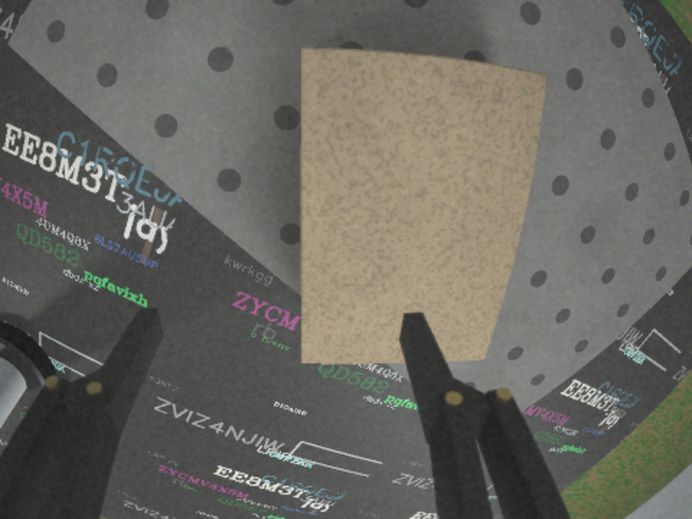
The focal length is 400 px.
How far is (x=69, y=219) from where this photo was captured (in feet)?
0.71

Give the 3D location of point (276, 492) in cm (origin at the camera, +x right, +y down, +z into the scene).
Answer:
(-7.0, 24.9, 36.9)

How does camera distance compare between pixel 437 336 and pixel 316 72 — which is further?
pixel 437 336

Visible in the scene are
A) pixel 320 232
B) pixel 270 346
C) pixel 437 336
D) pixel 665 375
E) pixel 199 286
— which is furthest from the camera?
pixel 665 375

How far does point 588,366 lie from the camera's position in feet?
1.02

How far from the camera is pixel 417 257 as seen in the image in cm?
18.2

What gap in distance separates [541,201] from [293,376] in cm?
21.3

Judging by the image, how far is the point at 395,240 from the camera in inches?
6.96

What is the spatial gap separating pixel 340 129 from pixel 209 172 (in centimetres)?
9.4

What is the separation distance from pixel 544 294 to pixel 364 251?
0.17m

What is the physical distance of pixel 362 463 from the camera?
34.7 centimetres

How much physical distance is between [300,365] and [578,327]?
225 mm

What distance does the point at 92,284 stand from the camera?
0.24 m

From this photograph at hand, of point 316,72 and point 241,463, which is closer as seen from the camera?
point 316,72

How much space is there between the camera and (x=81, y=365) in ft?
0.90

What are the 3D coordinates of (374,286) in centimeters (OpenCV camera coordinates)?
(1.3, 1.3, 18.7)

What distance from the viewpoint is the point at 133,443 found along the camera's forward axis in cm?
32.5
